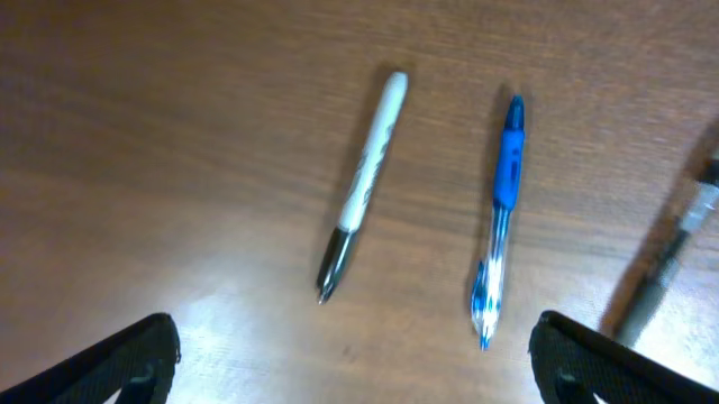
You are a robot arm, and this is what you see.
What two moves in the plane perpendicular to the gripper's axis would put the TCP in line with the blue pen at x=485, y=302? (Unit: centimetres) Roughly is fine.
7 cm to the right; 7 cm down.
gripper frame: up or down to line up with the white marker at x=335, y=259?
Down.
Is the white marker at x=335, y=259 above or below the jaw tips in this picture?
Above.
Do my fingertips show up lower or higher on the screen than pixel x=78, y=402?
Higher.
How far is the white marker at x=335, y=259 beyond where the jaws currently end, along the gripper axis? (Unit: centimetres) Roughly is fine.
About 11 cm.
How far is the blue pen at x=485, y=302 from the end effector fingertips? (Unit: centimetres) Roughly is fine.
About 14 cm.
